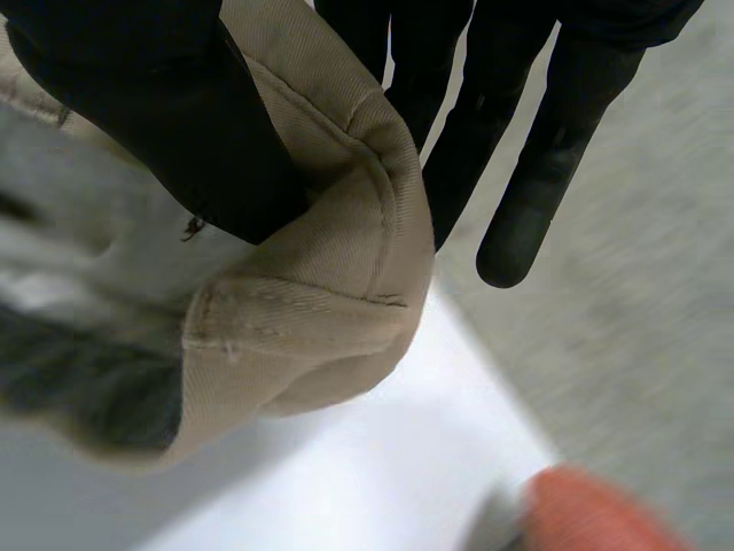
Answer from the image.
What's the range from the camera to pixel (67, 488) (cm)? 16.3 cm
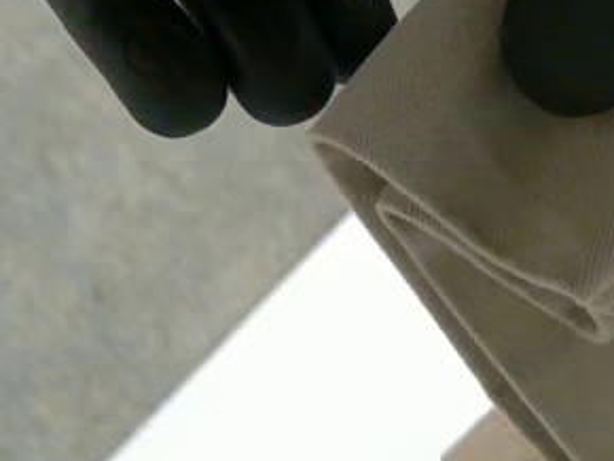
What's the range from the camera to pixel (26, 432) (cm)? 65.6 cm
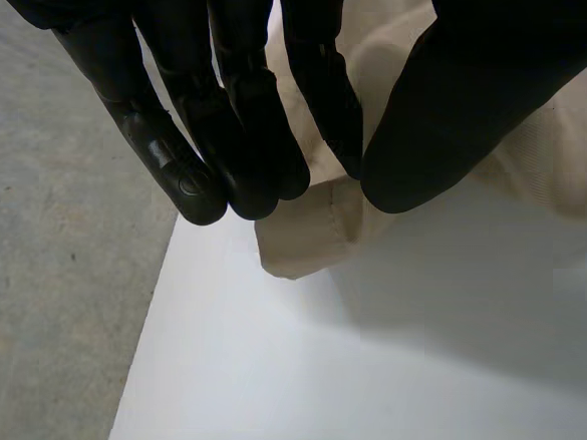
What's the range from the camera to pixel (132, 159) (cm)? 49.2 cm
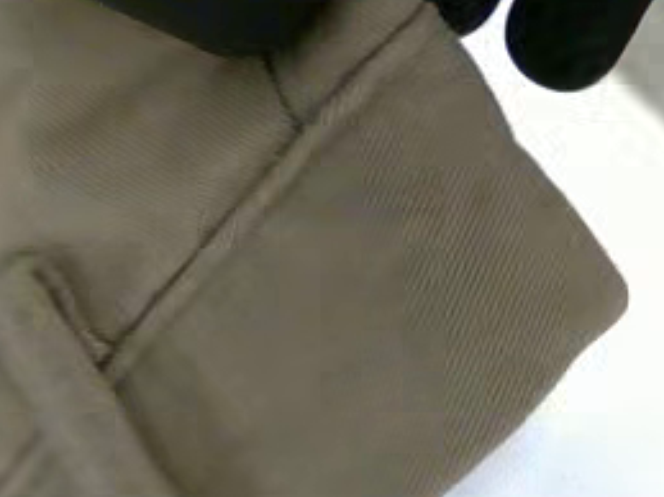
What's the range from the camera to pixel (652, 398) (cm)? 44.6 cm
